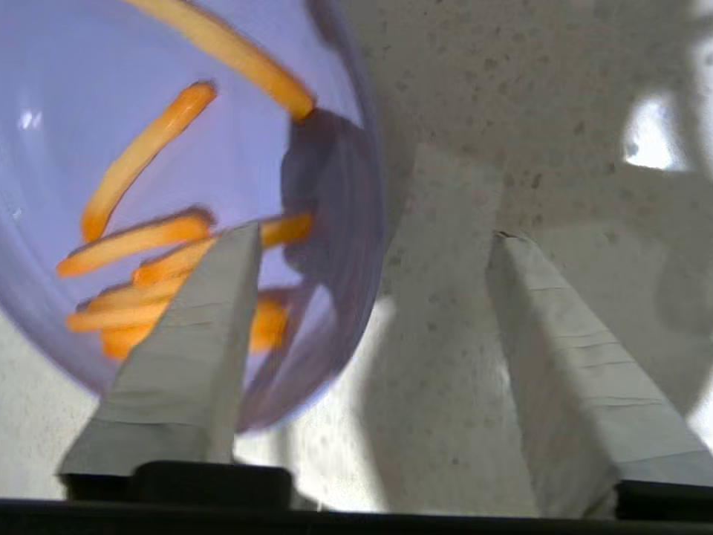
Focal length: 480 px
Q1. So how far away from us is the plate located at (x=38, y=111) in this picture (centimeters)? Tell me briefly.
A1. 17.7cm or so.

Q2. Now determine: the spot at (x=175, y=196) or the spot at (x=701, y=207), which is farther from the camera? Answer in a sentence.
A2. It's the spot at (x=175, y=196).

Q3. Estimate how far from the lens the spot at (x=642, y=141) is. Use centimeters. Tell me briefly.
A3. Depth: 12.9cm.

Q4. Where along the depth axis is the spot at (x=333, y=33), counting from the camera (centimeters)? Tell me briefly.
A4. Somewhere near 14.5cm.

